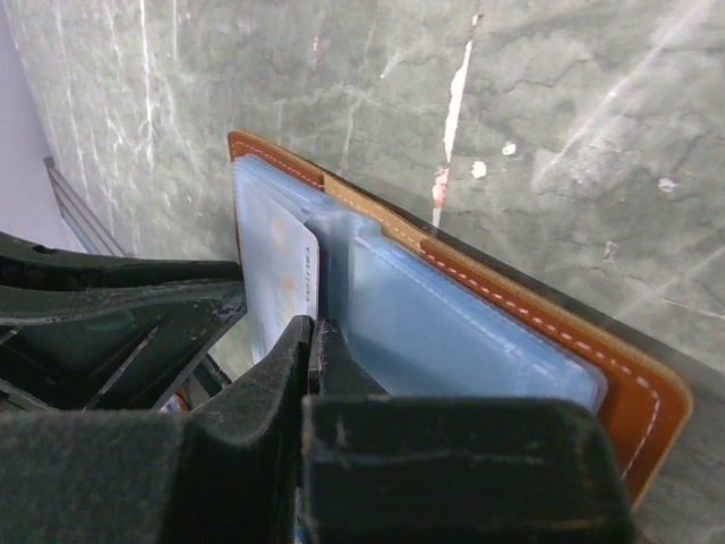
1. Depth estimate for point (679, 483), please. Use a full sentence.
The estimated depth of point (679, 483) from the camera is 3.9in.
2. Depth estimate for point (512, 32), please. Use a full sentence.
The estimated depth of point (512, 32) from the camera is 3.6in.
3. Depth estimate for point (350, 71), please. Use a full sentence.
The estimated depth of point (350, 71) from the camera is 4.9in.
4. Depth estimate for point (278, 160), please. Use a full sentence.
The estimated depth of point (278, 160) from the camera is 6.3in.
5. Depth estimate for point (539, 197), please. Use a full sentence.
The estimated depth of point (539, 197) from the camera is 3.9in.
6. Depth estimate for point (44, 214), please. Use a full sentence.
The estimated depth of point (44, 214) from the camera is 21.8in.
